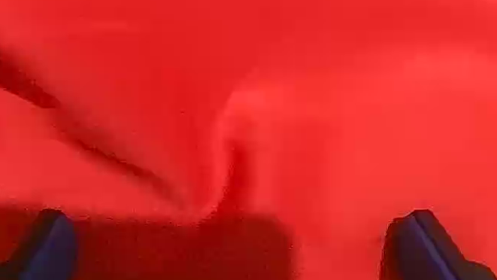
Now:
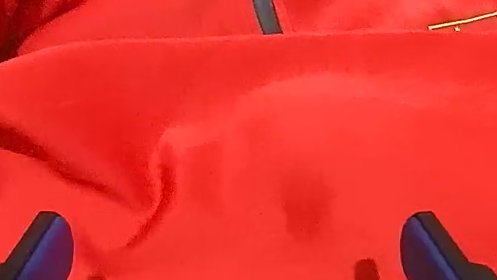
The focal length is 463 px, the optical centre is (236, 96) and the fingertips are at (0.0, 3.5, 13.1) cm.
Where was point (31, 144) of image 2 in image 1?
[31, 80]
